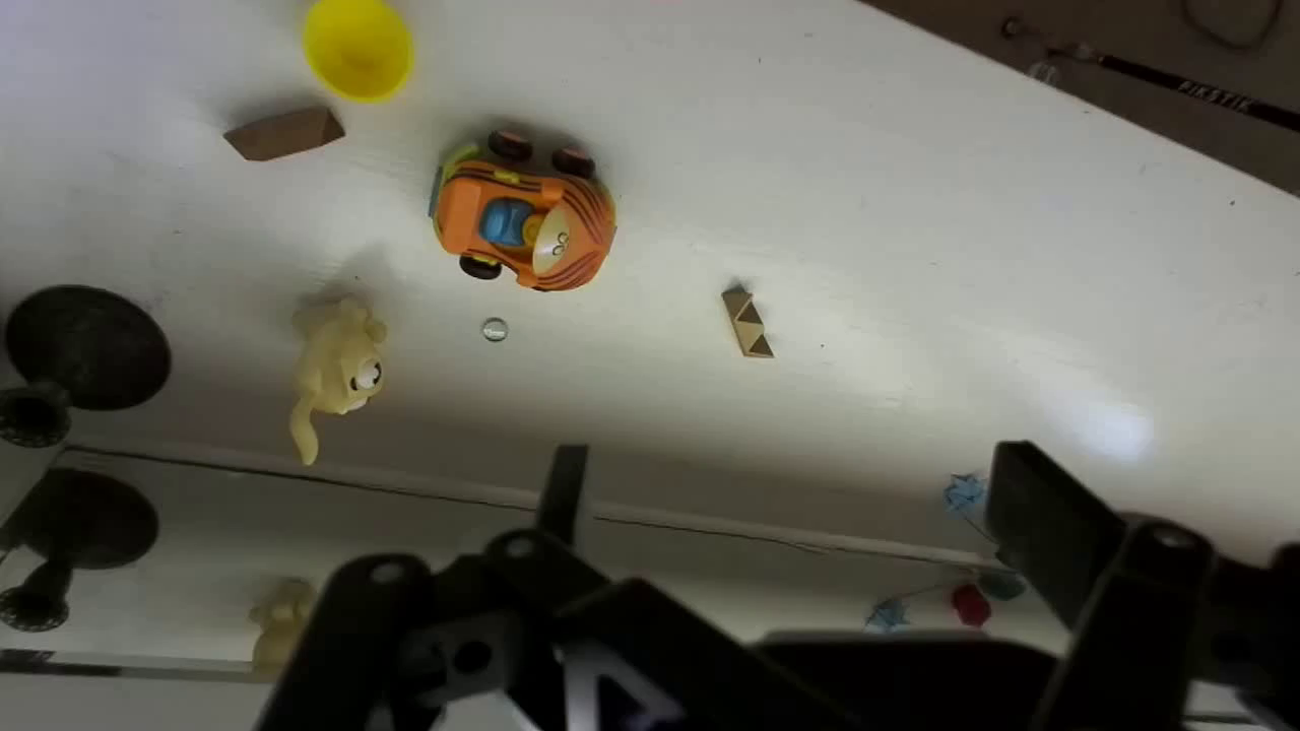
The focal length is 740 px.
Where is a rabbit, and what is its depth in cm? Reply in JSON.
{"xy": [341, 356], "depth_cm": 47.7}
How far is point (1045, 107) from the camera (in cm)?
62.0
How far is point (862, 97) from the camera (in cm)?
58.6
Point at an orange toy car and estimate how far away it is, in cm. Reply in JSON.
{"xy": [524, 219], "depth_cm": 52.6}
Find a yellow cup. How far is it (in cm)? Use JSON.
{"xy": [358, 50], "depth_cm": 47.6}
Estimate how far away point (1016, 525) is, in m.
0.15
